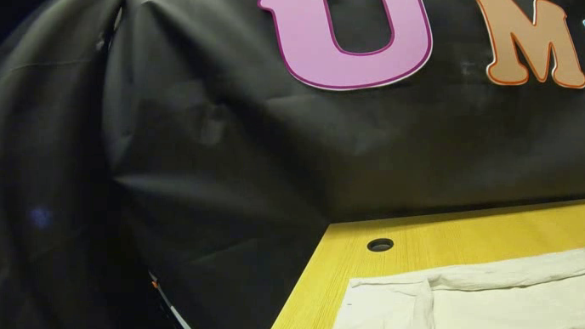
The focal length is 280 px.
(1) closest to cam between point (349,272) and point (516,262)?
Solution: Point (516,262).
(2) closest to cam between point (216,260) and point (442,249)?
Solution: Point (442,249).
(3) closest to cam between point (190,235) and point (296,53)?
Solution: Point (296,53).
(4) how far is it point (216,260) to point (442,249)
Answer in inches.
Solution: 20.2 inches.
